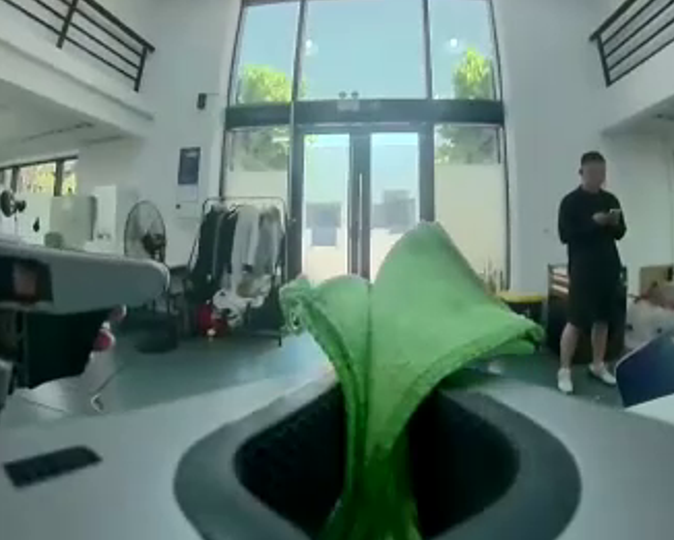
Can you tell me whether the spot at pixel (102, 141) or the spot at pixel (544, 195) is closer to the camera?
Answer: The closer one is the spot at pixel (544, 195).
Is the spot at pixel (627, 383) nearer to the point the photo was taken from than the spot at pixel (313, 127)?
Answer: Yep
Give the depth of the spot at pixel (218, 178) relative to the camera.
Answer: It's 11.2 ft away.
